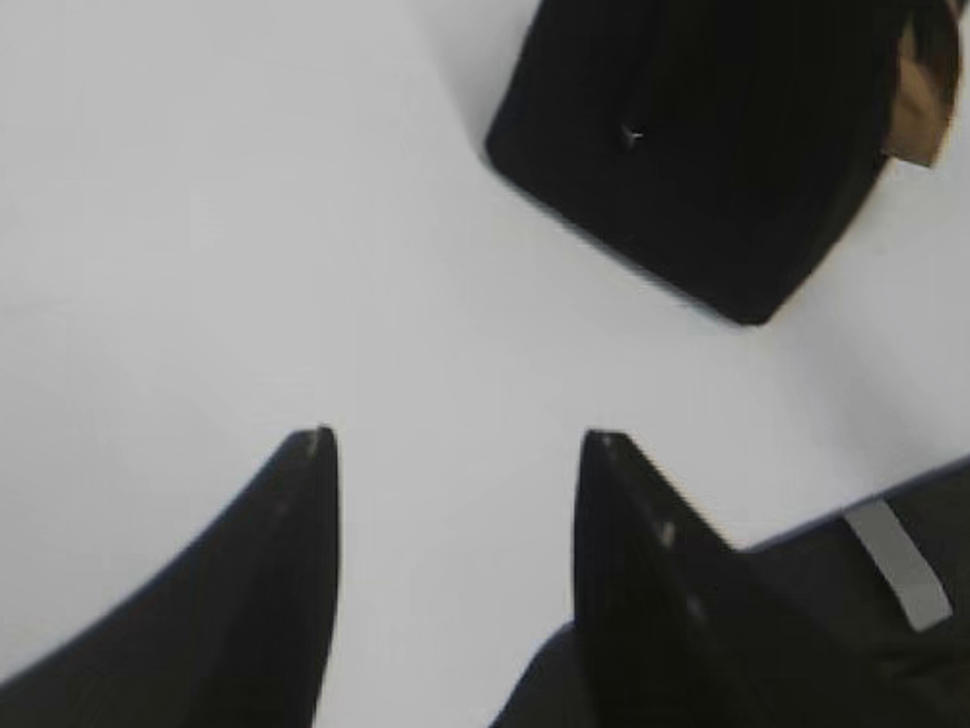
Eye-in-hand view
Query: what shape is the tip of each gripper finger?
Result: each one narrows to a blunt, tapered tip.
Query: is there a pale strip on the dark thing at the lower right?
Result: yes, there's a light grey strip on it.
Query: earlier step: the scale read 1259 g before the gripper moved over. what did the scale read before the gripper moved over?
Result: it read 1259 g.
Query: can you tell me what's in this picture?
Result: two dark gripper fingers are over a plain whitish surface, with a black object with a brown tab-like piece at the upper right and another dark item with a light grey strip at the lower right.
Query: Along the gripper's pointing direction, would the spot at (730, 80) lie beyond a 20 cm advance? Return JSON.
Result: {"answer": true}
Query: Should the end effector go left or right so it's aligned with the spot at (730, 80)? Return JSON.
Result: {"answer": "right"}
